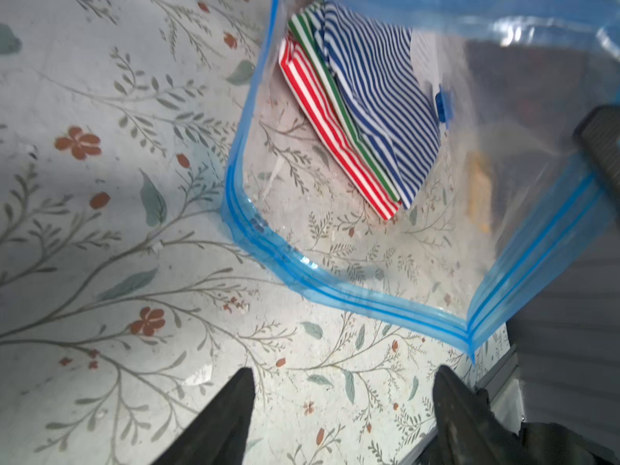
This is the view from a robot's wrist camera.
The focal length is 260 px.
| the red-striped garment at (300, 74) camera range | 21.1 centimetres |
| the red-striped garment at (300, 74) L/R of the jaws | Left |
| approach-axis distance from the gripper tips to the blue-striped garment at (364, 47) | 23.1 centimetres |
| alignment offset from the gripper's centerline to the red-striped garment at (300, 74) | 3.4 centimetres to the left; 9.9 centimetres up |
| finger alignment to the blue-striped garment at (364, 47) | 2.1 centimetres to the right; 12.3 centimetres up |
